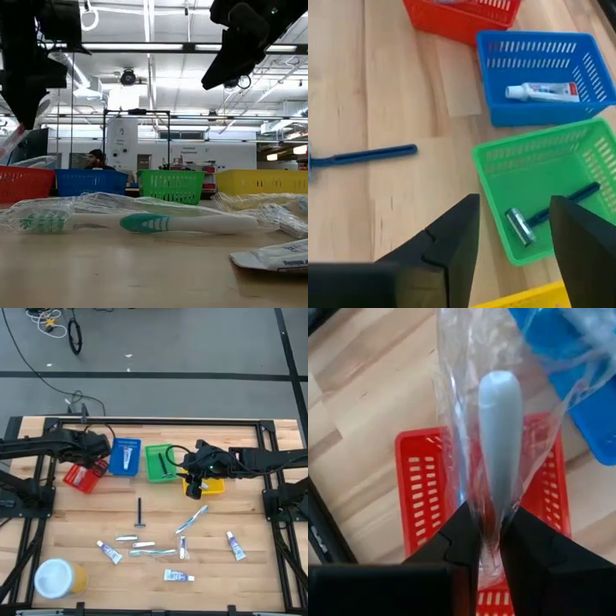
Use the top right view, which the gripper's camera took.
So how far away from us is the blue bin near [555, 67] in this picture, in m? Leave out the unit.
0.396

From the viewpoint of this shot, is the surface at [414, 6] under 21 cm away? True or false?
False.

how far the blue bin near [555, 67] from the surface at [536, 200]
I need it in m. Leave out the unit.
0.197

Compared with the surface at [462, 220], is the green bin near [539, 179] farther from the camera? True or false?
True.

